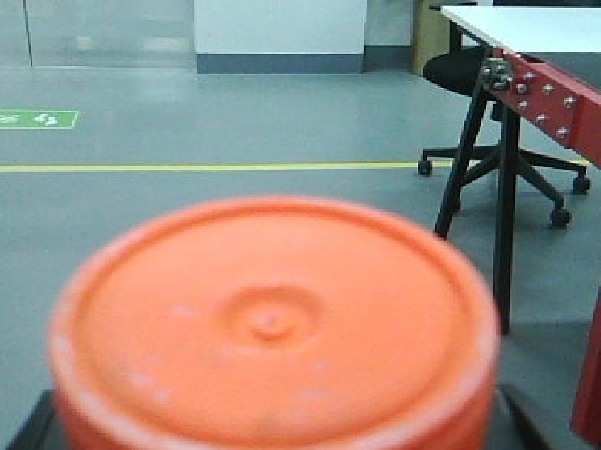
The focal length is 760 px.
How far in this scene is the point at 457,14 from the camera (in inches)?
85.71

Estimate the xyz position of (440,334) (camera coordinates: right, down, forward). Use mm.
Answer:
(14, 11, 77)

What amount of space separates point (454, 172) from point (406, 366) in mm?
2337

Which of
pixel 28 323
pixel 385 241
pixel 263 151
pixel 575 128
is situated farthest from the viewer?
pixel 263 151

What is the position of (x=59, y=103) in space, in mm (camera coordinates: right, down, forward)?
(-1177, -595, 3682)

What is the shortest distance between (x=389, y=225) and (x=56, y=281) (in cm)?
221.1

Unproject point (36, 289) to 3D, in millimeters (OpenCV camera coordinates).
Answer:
(-747, 182, 2125)

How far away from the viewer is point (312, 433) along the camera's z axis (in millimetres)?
67

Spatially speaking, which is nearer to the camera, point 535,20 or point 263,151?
point 535,20

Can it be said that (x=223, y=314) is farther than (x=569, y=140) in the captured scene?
No

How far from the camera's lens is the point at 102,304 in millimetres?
80

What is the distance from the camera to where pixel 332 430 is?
6.8cm

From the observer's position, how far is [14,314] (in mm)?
2008

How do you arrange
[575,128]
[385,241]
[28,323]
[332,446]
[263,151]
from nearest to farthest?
[332,446], [385,241], [575,128], [28,323], [263,151]

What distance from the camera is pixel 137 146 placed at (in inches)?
125.51

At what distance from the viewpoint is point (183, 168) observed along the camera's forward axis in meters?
3.00

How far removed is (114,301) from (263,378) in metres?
0.02

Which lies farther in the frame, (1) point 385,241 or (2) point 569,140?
(2) point 569,140

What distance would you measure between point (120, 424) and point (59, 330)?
0.01 m

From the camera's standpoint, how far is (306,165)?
3.09 metres

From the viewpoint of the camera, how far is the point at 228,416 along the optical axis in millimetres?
68

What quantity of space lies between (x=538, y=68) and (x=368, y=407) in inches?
54.96

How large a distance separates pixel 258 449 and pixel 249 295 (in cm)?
1.8
